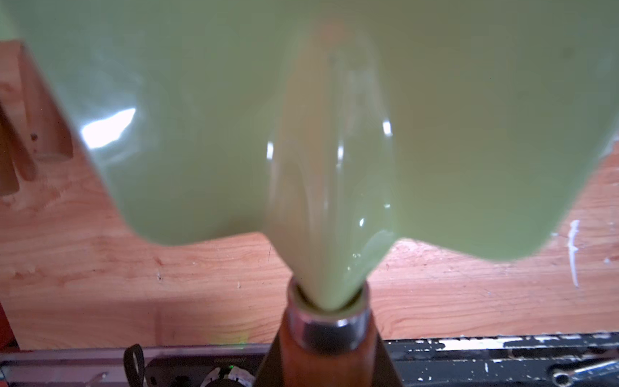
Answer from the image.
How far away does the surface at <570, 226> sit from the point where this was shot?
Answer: Roughly 6.6 inches.
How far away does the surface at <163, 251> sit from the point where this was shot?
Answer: Roughly 9.6 inches.
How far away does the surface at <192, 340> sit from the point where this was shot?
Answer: Roughly 10.3 inches.
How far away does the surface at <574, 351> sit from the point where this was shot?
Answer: Roughly 7.4 inches.
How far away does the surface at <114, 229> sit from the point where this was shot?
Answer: Roughly 9.8 inches.
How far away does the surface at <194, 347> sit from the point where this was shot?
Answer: Roughly 10.3 inches.
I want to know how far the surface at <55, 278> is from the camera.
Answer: About 10.9 inches from the camera.
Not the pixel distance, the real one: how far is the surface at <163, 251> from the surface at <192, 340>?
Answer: Somewhere around 3.7 inches.
